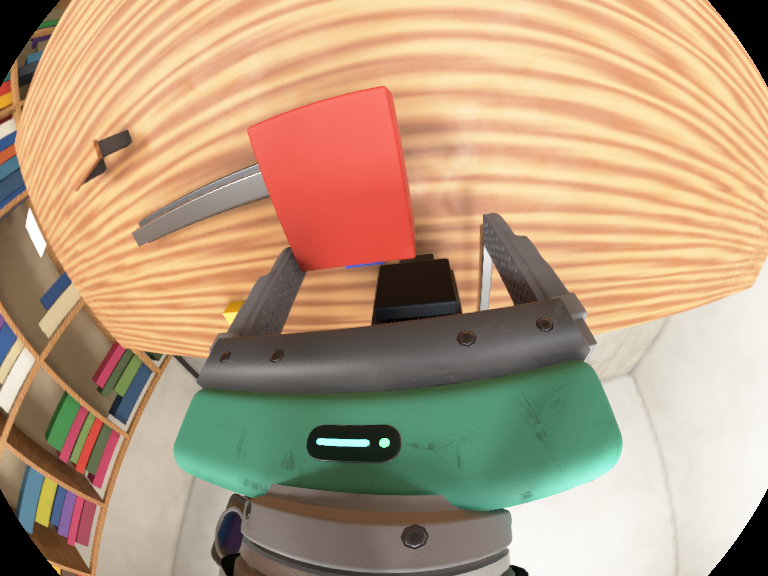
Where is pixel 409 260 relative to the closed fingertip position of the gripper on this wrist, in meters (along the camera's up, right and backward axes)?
(0.001, 0.023, -0.111)

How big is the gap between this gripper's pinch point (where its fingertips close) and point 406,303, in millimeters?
41

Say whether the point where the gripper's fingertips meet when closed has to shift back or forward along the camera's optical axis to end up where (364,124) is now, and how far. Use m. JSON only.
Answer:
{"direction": "back", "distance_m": 0.053}

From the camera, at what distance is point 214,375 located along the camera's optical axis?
65mm

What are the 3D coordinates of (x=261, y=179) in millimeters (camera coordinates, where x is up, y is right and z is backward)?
(93, -105, -193)

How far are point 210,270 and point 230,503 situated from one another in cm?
31.8

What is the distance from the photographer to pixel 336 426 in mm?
47

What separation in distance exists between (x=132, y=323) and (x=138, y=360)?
1.17 m

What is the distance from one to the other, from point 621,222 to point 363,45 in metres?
0.32

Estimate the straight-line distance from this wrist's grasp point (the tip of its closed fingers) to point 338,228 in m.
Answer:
0.03

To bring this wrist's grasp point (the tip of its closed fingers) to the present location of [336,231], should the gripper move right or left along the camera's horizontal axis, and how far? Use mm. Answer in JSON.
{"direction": "left", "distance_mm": 28}

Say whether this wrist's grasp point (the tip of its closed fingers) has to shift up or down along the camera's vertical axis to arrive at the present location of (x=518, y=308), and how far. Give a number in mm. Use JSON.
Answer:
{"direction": "down", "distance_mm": 32}

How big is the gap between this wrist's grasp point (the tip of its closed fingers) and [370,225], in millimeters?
23

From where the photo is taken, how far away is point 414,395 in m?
0.05

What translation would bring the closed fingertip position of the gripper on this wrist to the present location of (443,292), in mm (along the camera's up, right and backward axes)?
(-29, 36, -17)

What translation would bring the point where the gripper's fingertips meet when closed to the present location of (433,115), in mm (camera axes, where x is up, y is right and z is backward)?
(114, 38, -28)

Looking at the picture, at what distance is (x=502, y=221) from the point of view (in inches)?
4.88

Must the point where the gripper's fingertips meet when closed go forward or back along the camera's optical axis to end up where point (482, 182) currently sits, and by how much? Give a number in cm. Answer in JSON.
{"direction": "forward", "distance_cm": 6.1}

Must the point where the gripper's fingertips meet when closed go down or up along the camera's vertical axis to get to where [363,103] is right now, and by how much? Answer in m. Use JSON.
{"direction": "up", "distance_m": 0.052}

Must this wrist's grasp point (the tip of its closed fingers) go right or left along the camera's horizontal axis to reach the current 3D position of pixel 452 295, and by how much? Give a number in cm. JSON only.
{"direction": "right", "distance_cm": 4.1}
